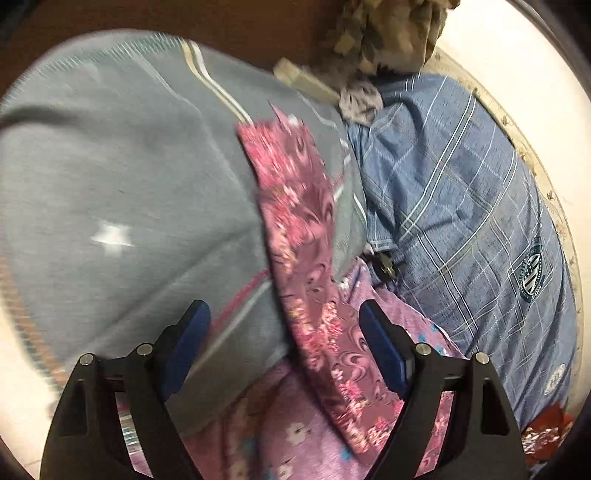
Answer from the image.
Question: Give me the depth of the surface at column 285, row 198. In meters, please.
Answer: 0.161 m

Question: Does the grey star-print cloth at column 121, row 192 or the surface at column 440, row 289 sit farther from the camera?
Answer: the surface at column 440, row 289

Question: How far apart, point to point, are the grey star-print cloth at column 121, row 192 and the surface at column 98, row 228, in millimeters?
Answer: 20 mm

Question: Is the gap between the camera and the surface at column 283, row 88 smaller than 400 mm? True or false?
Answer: true

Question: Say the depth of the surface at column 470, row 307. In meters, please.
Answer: 0.320 m

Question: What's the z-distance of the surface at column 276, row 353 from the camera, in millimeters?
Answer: 160 mm

